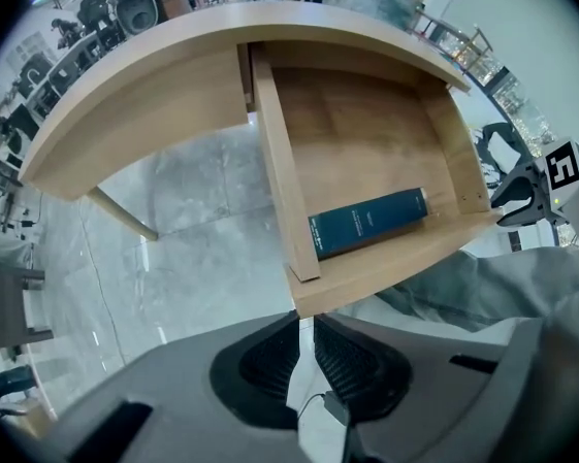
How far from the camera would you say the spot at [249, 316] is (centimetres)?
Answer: The depth is 41.9 cm.
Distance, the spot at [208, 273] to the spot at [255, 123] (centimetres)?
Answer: It's about 60.4 cm.
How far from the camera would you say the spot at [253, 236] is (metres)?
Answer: Its depth is about 0.476 m.
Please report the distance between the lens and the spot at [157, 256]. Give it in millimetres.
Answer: It's 445 mm away.
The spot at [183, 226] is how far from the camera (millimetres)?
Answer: Approximately 472 mm.
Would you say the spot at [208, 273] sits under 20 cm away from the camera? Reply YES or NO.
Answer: NO
